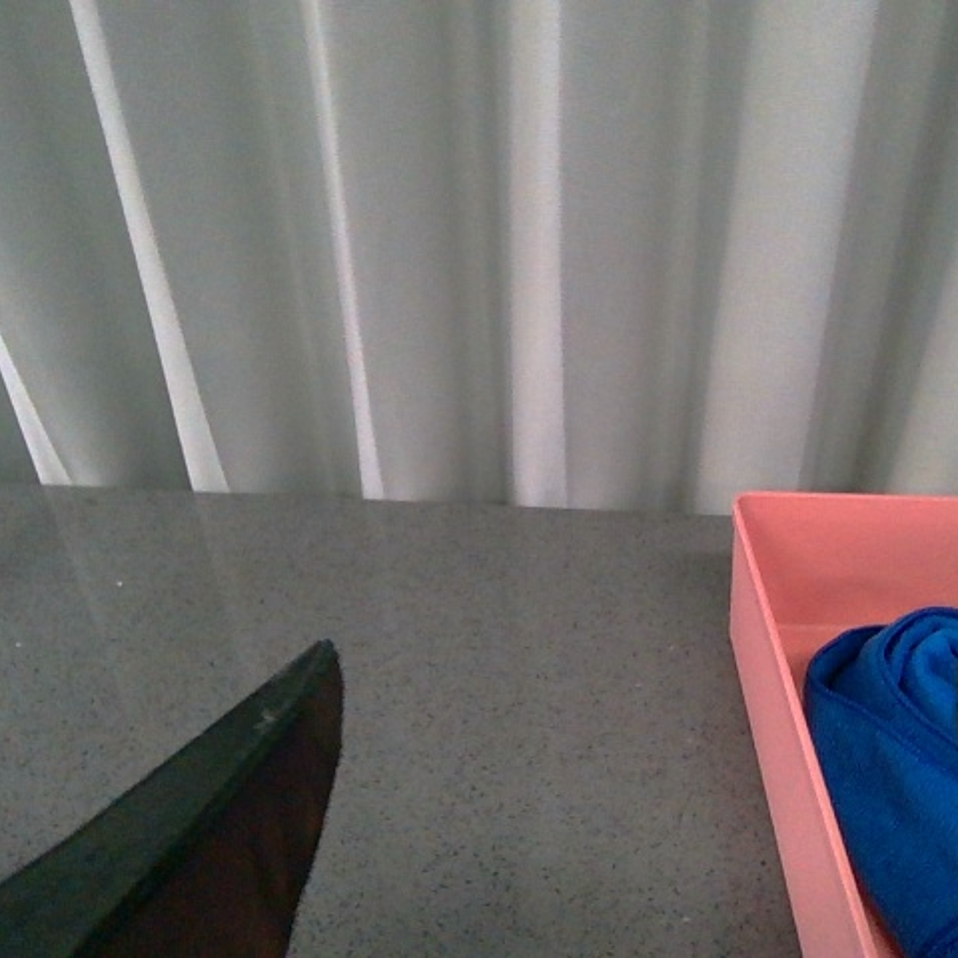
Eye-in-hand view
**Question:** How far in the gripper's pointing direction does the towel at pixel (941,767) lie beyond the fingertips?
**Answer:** about 0.174 m

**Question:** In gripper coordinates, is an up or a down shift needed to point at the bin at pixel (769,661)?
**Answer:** down

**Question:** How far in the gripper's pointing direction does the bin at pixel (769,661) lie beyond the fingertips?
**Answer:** about 0.218 m

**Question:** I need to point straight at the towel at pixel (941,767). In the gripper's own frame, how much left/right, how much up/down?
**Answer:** right 0.162 m; down 0.222 m

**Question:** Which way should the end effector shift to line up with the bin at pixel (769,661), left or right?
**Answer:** right

